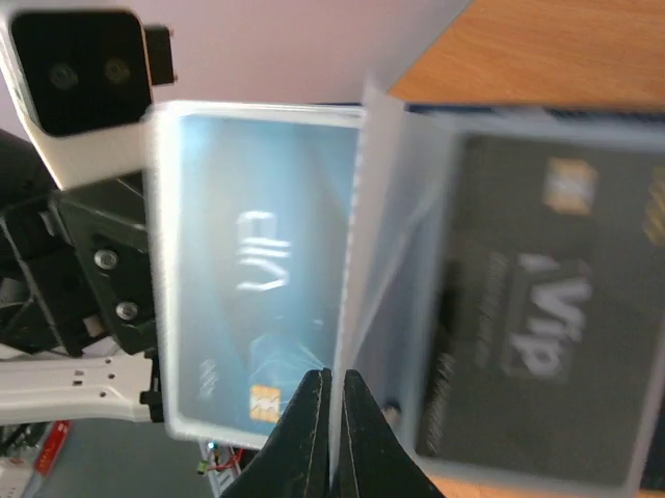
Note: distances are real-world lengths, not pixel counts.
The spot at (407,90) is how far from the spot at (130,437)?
That's roughly 69.2 cm.
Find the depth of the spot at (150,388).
I'd estimate 40.8 cm.
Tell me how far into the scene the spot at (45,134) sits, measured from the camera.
Roughly 14.6 cm from the viewpoint.
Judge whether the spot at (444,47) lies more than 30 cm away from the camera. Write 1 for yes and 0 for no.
1
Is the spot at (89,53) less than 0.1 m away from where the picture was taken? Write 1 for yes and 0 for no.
0
